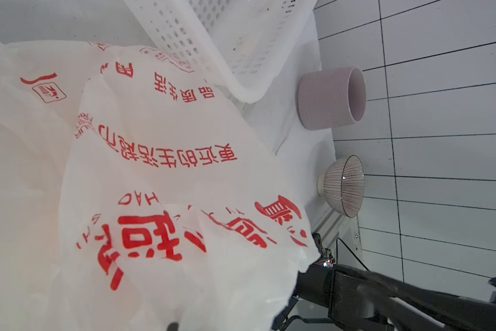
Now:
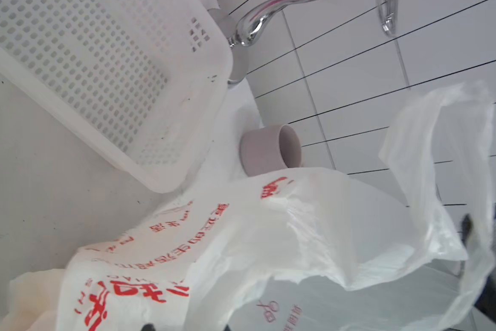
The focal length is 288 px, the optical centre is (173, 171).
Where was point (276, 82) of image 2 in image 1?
[345, 23]
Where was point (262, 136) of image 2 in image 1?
[326, 80]
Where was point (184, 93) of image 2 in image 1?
[261, 3]
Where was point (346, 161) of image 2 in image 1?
[406, 123]
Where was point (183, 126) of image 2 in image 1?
[264, 36]
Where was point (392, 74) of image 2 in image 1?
out of view
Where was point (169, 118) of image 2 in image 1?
[242, 29]
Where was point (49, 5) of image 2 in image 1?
out of view
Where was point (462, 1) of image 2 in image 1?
out of view
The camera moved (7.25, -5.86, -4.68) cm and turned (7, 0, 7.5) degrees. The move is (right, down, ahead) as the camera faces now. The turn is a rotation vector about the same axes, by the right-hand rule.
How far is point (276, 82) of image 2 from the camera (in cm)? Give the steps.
Match in image 1: (345, 23)
Lens distortion: small, but non-square pixels can throw off triangulation
Depth by eye: about 65.3 cm
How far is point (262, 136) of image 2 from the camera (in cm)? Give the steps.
Match in image 1: (326, 80)
Lens distortion: small, but non-square pixels can throw off triangulation
Depth by eye: about 55.3 cm
